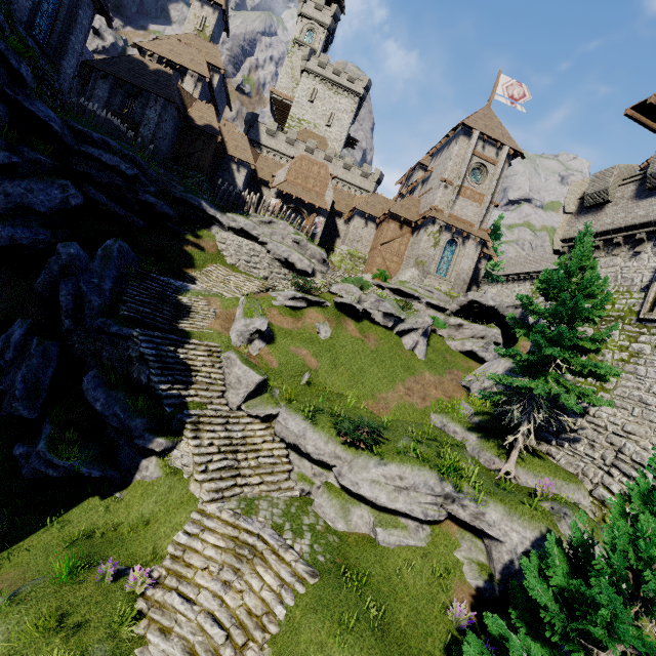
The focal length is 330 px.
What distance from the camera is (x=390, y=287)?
3022 centimetres

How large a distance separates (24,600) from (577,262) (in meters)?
20.1

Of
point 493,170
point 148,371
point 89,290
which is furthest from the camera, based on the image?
point 493,170

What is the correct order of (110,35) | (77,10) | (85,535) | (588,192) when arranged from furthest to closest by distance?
(110,35) > (77,10) > (588,192) > (85,535)

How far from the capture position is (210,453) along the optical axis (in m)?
12.0

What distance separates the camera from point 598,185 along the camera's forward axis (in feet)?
55.9

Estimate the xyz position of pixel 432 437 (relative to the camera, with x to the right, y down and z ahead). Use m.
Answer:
(4.47, 4.69, 14.10)

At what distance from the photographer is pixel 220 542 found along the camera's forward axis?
31.4ft

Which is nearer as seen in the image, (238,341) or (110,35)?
(238,341)

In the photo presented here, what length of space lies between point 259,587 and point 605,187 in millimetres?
22549

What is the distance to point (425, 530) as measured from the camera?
1083cm

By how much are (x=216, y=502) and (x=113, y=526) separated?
10.2 ft

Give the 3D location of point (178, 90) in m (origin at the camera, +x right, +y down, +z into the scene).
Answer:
(-13.29, -21.15, 29.23)

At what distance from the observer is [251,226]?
85.6ft

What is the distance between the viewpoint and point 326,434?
12.9 metres

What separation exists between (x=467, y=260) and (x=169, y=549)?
31.6m

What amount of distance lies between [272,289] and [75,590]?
1688cm

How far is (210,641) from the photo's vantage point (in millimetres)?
7754

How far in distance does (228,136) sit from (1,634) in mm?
37550

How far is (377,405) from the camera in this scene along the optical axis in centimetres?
1792

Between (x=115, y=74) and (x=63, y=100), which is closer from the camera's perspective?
(x=63, y=100)

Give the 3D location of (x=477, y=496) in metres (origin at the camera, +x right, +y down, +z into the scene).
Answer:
(4.68, 5.29, 10.30)

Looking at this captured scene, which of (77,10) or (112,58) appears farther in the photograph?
(112,58)
